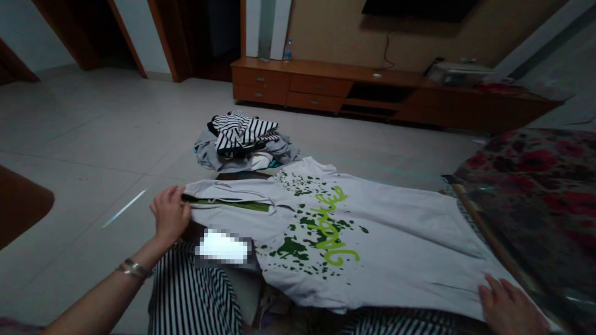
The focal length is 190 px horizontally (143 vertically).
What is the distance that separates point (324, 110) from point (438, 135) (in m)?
1.069

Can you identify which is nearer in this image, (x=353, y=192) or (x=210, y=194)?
(x=210, y=194)

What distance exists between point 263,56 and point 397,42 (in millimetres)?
1168

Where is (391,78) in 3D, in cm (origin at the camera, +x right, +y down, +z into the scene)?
(78.4, -100.2, 167.1)

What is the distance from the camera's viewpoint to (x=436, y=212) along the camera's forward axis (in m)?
0.639

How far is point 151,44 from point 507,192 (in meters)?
3.113

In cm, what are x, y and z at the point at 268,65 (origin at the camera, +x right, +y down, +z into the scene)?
(-26.6, -123.2, 160.9)

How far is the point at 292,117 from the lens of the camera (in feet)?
6.038

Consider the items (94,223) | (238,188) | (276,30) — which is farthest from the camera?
(276,30)

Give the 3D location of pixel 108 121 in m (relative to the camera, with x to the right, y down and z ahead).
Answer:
(-1.630, -0.514, 1.363)

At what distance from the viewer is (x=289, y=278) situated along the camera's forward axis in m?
0.420

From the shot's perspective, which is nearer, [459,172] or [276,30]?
[459,172]

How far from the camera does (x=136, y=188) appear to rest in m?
0.905

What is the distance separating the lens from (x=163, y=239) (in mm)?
357

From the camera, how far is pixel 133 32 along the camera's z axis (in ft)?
4.898

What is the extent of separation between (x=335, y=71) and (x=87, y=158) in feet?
6.830

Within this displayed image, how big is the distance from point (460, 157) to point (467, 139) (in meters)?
0.319

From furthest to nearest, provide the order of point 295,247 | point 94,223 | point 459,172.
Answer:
1. point 459,172
2. point 94,223
3. point 295,247

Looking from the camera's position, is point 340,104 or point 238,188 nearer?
point 238,188

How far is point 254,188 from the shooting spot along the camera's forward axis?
0.565 meters

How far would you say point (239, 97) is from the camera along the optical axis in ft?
5.286

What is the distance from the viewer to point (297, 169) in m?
0.666

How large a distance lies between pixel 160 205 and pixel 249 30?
2006mm
